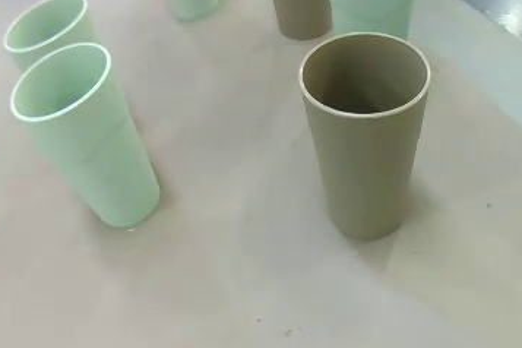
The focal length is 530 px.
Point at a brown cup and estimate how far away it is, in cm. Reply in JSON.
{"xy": [364, 138], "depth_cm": 33.1}
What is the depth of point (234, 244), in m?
0.456
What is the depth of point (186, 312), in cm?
42.3
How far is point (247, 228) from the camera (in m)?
0.464
